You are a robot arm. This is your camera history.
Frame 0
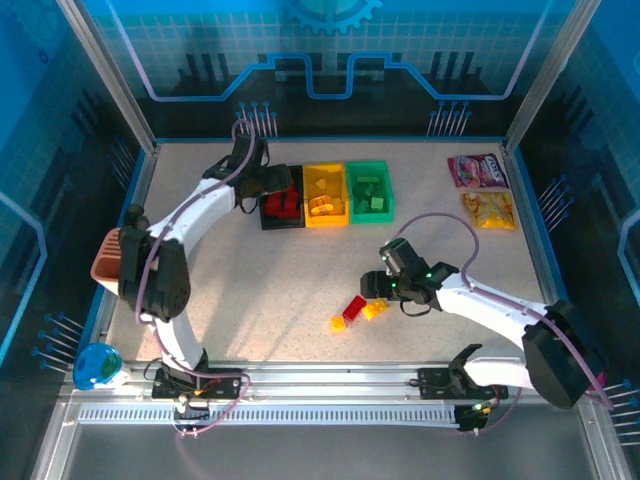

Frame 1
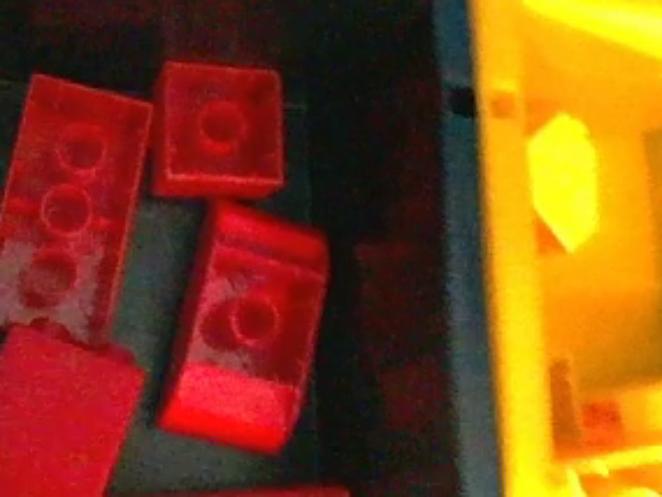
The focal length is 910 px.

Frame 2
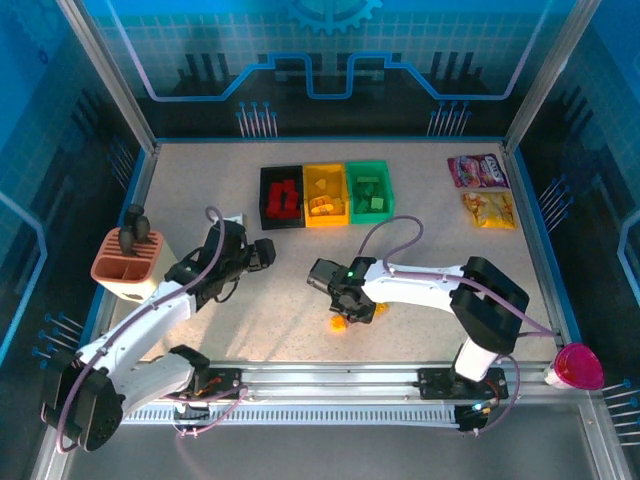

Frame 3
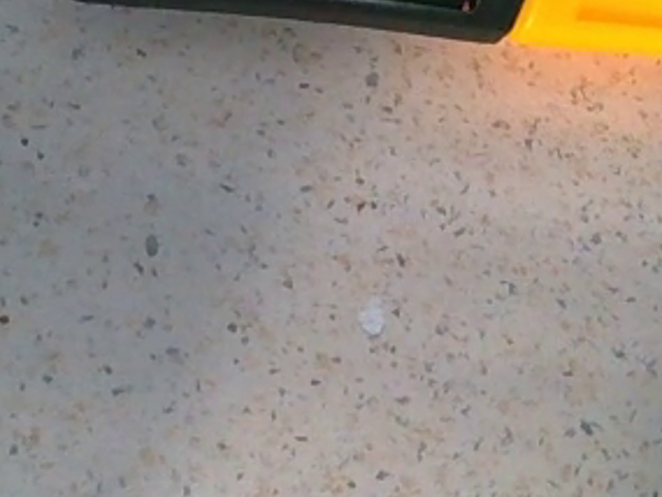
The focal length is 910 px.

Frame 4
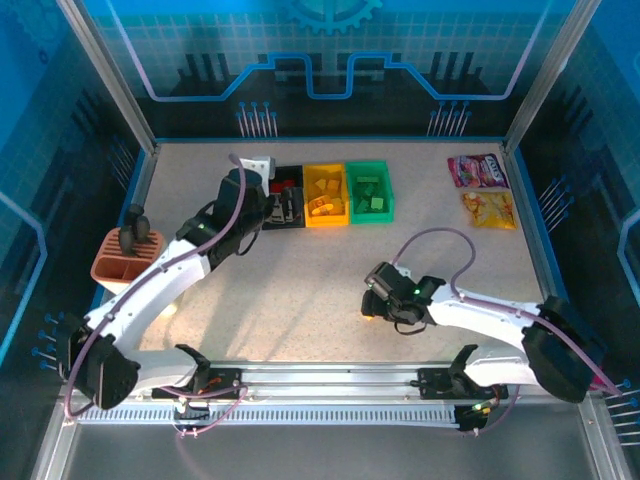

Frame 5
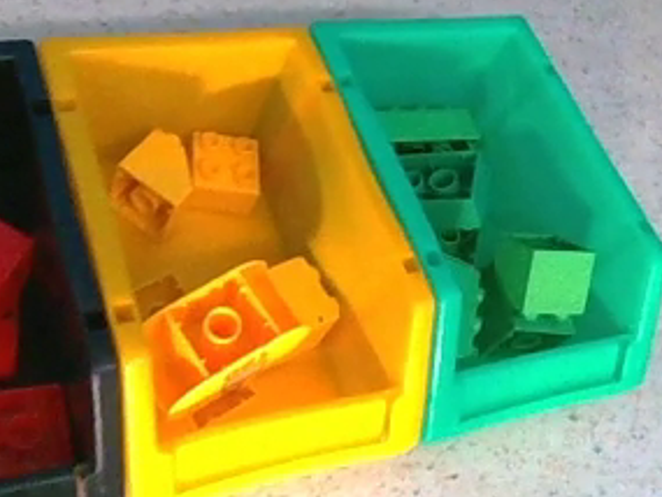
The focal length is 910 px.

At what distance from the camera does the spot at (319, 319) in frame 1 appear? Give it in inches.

I'd say 9.9 in.

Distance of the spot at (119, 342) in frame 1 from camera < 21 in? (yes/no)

Yes.

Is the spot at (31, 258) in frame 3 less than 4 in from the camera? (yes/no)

No.

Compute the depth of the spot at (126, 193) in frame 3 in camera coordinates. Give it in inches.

Close to 9.0 in.

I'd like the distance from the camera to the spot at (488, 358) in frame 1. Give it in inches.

7.5 in or so.

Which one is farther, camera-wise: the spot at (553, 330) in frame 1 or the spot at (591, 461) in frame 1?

The spot at (553, 330) in frame 1 is further.

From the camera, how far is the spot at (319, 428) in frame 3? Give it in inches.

Around 9.3 in.

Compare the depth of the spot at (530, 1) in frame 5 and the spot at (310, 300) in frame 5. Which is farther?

The spot at (530, 1) in frame 5 is further away.

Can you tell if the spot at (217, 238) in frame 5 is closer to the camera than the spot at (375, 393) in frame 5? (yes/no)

No.

